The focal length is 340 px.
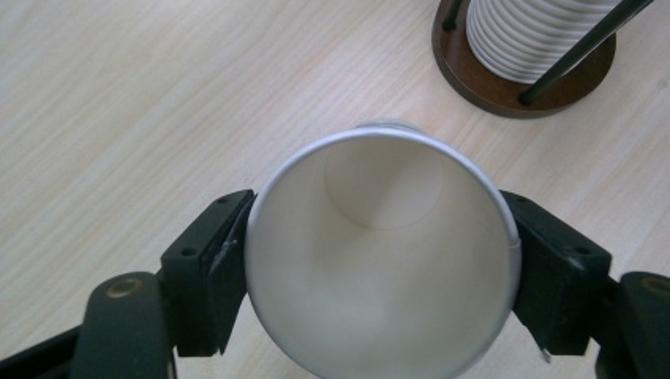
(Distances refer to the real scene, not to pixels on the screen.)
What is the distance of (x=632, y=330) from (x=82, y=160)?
25.5cm

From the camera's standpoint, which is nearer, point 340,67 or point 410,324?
point 410,324

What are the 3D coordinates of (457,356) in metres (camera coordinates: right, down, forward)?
(0.029, 0.039, 0.081)

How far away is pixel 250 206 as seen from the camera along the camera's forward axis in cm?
8.9

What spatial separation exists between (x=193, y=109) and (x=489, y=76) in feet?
0.590

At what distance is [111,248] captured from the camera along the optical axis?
0.642 feet

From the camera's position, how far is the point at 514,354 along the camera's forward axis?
0.600 ft

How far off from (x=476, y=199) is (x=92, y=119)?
228mm

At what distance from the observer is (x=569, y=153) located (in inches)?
8.01

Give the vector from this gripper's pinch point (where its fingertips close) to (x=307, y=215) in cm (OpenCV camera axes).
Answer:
(-1.9, 0.1, 0.5)

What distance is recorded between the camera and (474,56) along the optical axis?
205 mm

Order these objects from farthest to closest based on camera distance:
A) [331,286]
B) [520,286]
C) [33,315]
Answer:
[33,315] > [331,286] > [520,286]

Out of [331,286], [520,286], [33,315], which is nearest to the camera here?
[520,286]

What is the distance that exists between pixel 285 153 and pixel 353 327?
131mm

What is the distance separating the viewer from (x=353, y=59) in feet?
0.713

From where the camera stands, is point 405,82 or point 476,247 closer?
point 476,247

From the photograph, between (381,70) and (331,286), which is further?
(381,70)

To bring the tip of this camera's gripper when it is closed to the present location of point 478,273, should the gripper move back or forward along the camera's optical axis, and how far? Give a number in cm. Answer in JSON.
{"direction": "back", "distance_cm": 2.4}

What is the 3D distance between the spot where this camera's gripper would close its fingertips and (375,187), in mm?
37

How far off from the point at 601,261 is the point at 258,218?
7.1 centimetres

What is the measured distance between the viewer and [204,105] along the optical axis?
21.2 cm

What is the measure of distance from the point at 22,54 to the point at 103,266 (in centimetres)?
15.1

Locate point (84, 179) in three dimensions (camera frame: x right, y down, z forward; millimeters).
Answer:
(-150, -6, 204)

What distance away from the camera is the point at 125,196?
201 mm

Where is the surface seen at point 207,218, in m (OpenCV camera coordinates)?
(-0.030, 0.007, 0.080)

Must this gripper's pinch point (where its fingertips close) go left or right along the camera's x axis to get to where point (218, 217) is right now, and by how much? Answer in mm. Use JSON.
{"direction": "left", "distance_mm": 37}

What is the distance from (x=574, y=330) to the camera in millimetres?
68
